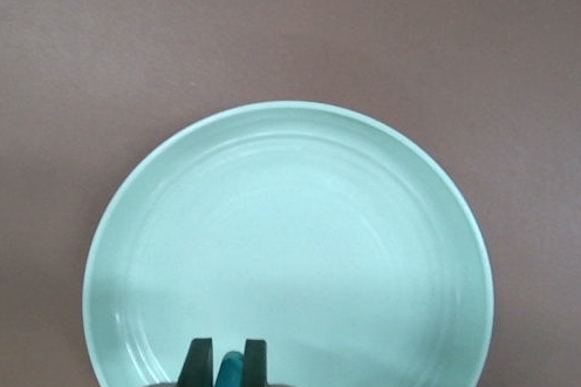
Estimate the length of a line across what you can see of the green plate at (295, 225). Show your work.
Actual size ≈ 19.2 cm
Edges: (93, 244), (491, 286)
Apparent size = √((491 - 93)² + (286 - 244)²) = 400 px
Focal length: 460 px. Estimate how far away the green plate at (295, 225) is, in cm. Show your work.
Depth = focal length × actual size / apparent size = 460 × 19.2 / 400 = 22.1 cm
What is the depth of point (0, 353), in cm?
25.0
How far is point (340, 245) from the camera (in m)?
0.24
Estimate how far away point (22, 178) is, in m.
0.24
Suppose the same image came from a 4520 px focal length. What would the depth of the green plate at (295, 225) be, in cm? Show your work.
Depth = focal length × actual size / apparent size = 4520 × 19.2 / 400 = 217.0 cm
